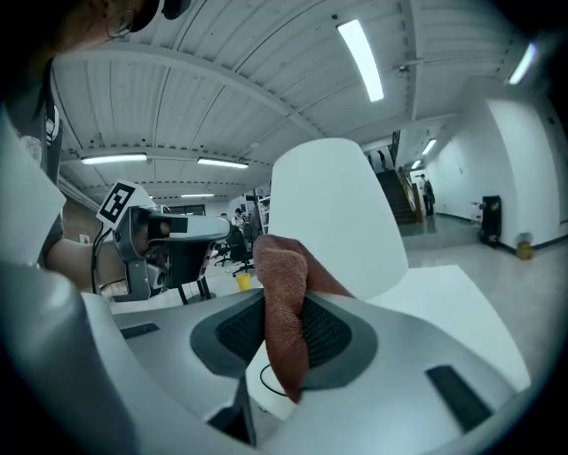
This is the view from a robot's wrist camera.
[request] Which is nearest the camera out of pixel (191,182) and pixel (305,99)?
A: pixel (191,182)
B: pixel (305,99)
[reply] B: pixel (305,99)
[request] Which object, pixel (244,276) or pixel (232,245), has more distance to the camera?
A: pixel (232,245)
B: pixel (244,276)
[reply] A: pixel (232,245)
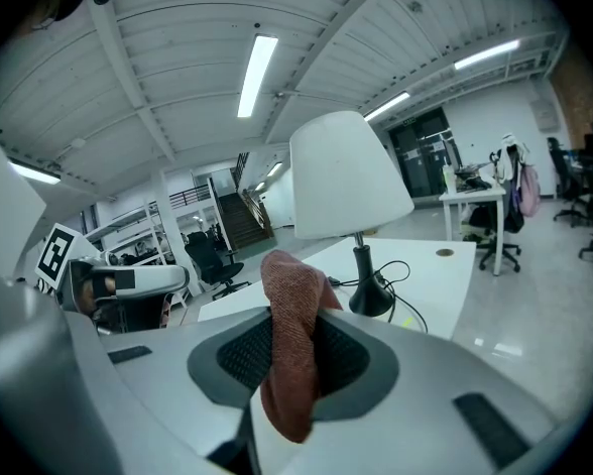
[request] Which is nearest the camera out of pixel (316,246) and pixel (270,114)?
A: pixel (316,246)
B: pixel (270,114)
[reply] B: pixel (270,114)
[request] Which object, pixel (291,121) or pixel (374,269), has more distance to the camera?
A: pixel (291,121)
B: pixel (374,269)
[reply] A: pixel (291,121)
